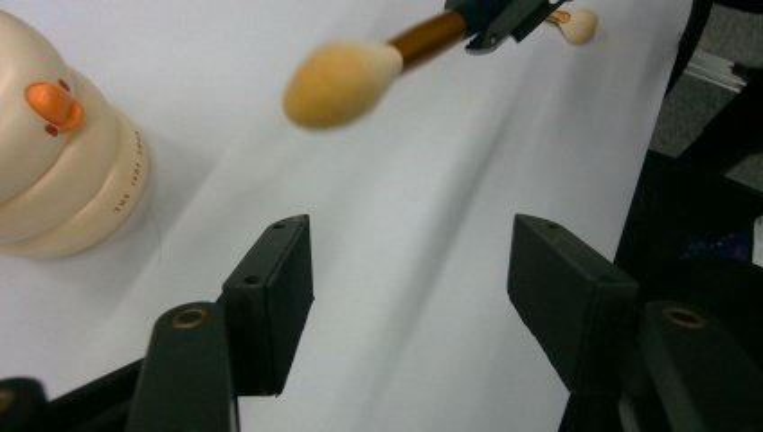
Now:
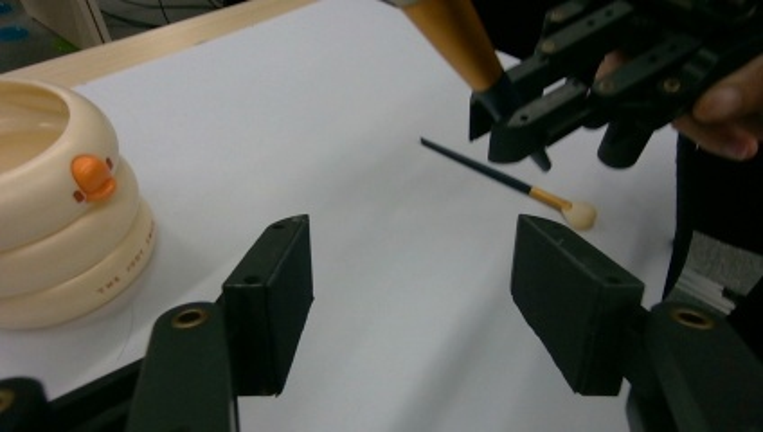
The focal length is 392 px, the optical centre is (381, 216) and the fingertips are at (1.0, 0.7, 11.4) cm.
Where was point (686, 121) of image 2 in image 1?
out of view
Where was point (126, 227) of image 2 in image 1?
[113, 146]
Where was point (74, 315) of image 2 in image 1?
[106, 235]
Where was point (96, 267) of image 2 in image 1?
[103, 190]
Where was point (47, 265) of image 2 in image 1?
[60, 200]
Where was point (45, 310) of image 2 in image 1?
[79, 237]
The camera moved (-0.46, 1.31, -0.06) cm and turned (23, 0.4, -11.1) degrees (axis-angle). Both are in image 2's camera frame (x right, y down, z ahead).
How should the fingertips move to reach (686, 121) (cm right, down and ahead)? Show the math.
Match in image 1: out of view, so can't triangulate
Estimated depth ≈ 16.7 cm
Right of the camera ≈ 13.2 cm
Down from the camera ≈ -4.1 cm
From the fingertips = (right, down, depth) - fingertips = (13.2, -4.1, 16.7) - (1.0, 0.7, 11.4) = (12.2, -4.8, 5.3) cm
Between the fingers? no
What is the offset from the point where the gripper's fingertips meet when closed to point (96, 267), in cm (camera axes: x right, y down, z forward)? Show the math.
Match in image 1: (103, 190)
Lens distortion: small
Without the rotation = (103, 190) rotated by (-23, -0.4, 11.1) degrees = (86, 294)
Shift in y = 294 - 267 = 27 px
Pixels from centre = 294 - 216 = 78 px
Depth = (focal length × move down - pixels from centre × move ahead) / shift = (392 × 1.31 - 78 × (-0.06)) / 27 = (513.52 - (-4.68)) / 27 = 518.2 / 27 = 19.2 cm
Right of the camera = (x - centre x) × depth / focal length = (96 - 381) × 19.2 / 392 = -14.0 cm
Down from the camera = (y - centre y) × depth / focal length = (267 - 216) × 19.2 / 392 = 2.5 cm
From the fingertips = (right, down, depth) - fingertips = (-14.0, 2.5, 19.2) - (1.0, 0.7, 11.4) = (-15.0, 1.8, 7.8) cm
Between the fingers? no
